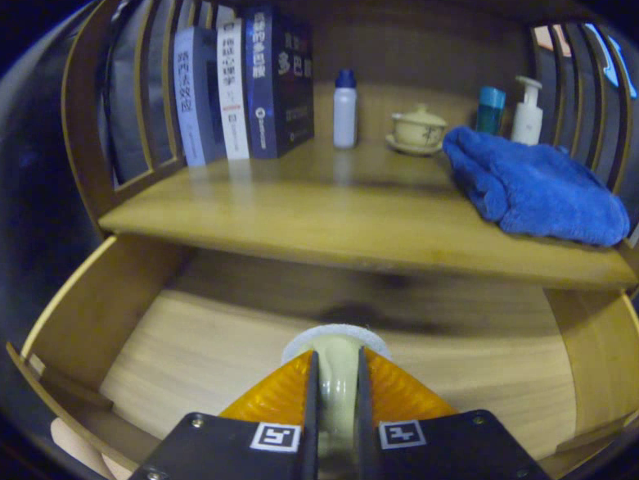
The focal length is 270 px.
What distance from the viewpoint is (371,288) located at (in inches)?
11.47

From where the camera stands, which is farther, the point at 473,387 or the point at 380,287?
the point at 380,287

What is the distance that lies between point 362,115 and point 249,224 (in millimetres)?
338

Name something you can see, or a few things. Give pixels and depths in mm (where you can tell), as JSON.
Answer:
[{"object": "pale bottle", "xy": [337, 366]}, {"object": "lidded cup", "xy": [417, 129], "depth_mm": 309}, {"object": "blue towel", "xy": [533, 186], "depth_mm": 149}, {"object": "pulled-open drawer", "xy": [202, 341], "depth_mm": 235}, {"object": "counter", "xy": [333, 219], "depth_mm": 197}]

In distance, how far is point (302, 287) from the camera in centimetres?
29.7

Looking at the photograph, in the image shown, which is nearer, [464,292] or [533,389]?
[533,389]

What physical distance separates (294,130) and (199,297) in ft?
0.943

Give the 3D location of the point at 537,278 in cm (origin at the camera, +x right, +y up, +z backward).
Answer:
(14.7, -2.8, -13.5)

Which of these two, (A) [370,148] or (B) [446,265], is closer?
(B) [446,265]

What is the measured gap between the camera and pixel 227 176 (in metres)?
0.289

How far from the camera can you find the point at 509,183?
0.157 metres

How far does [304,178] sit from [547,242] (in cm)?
24.1

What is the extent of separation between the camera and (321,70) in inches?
14.46

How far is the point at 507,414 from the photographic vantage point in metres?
0.141

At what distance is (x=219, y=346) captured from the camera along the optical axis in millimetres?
231

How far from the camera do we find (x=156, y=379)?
0.628 ft

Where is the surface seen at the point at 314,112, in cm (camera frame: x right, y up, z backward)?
(-1.2, 25.5, -41.9)

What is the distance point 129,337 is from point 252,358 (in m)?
0.158
